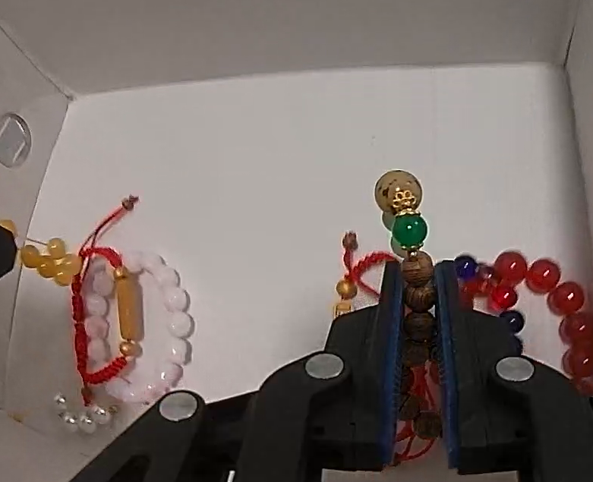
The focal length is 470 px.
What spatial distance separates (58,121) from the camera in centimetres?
30.0

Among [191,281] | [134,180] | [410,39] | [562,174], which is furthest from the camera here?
[134,180]

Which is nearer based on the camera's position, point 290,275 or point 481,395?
point 481,395

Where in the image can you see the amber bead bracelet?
[45,263]

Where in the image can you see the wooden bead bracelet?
(414, 266)

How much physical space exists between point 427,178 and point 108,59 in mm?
205

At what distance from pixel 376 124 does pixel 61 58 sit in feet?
0.693

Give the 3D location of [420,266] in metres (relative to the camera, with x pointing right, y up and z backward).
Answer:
(0.029, -0.006, -0.110)

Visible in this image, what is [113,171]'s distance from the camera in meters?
0.269

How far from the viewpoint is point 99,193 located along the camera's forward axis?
268 mm

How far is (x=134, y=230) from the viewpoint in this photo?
0.249 metres

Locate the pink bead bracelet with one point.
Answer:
[168, 322]

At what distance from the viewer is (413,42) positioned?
20.7 centimetres

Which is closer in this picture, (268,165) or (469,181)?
(469,181)

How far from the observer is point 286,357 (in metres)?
0.201

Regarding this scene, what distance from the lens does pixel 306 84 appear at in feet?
0.794

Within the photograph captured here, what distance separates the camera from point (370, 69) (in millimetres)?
232

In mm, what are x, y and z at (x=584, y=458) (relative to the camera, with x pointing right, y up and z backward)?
(37, -33, -51)

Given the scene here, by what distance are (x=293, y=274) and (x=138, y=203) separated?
4.11 inches

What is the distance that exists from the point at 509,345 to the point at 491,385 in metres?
0.014
